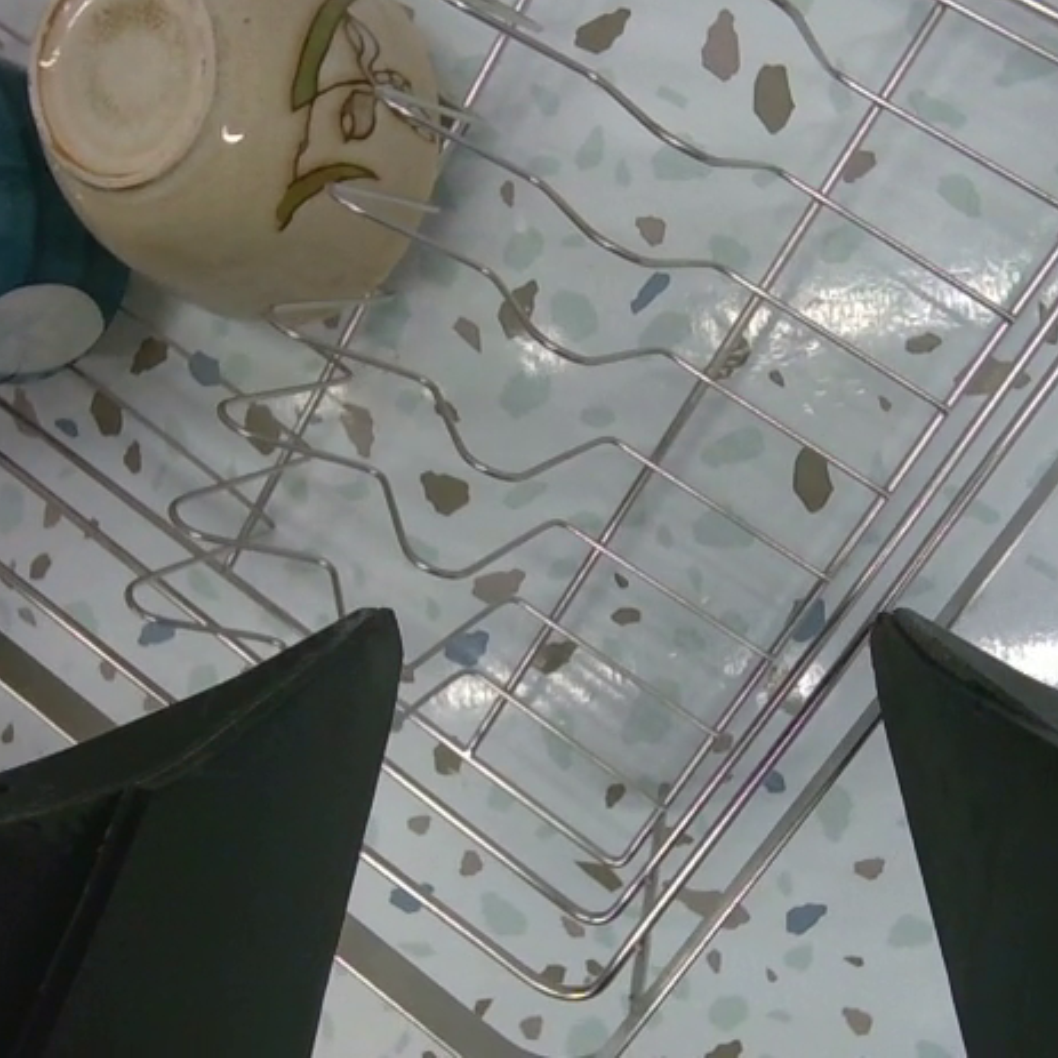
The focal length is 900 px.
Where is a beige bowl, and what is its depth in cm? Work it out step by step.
Position in the image: (202, 87)
Edge pixels: (42, 139), (437, 139)
Apparent size = 437 - 42 = 395 px
Real size: about 10.4 cm
Distance from the camera = focal length * real size / apparent size = 900 * 10.4 / 395 = 23.7 cm
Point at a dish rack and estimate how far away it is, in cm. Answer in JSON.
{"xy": [775, 247], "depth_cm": 28.4}
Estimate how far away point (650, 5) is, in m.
0.285
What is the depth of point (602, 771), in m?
0.318
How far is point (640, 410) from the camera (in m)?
0.300
